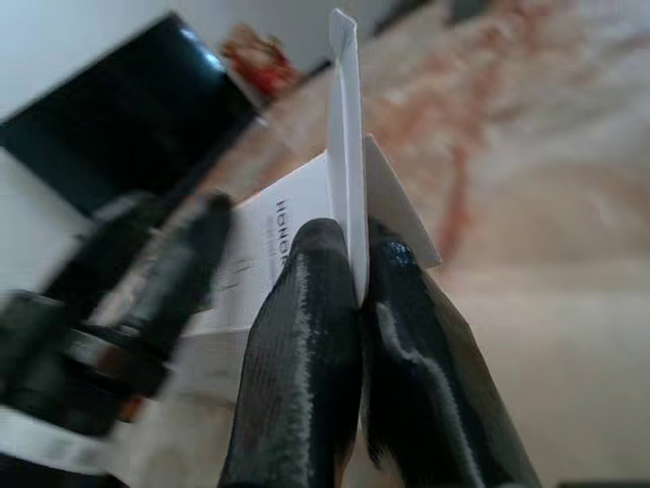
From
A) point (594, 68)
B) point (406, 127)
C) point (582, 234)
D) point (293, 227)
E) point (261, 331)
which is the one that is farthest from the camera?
point (406, 127)

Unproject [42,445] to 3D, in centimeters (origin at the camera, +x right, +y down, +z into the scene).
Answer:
(-10.2, 7.4, 14.8)

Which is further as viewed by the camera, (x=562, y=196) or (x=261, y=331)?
(x=562, y=196)

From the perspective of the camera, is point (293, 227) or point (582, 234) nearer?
point (293, 227)

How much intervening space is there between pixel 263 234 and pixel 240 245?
0.051 ft

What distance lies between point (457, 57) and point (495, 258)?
1.151 feet

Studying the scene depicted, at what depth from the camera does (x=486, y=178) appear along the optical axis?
0.291 meters

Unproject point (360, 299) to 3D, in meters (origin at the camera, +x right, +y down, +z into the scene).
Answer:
(0.006, 0.010, 0.067)

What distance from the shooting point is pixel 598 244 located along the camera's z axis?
0.195m

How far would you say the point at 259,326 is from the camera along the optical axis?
6.4 centimetres

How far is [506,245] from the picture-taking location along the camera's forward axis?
0.234 metres

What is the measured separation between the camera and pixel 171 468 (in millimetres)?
318

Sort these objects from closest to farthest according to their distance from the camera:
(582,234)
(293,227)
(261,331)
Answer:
(261,331) < (293,227) < (582,234)

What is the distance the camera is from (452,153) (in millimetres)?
341

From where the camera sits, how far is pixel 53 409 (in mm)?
153

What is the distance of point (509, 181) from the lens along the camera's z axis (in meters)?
0.273

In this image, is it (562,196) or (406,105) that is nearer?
(562,196)

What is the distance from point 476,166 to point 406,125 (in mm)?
157

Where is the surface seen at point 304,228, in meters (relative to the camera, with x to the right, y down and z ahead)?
(-0.004, -0.002, 0.082)

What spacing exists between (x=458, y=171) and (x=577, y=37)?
0.165m

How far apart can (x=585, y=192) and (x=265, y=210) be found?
0.177 metres

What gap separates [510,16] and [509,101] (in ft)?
0.686

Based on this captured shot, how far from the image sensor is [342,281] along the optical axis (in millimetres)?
66
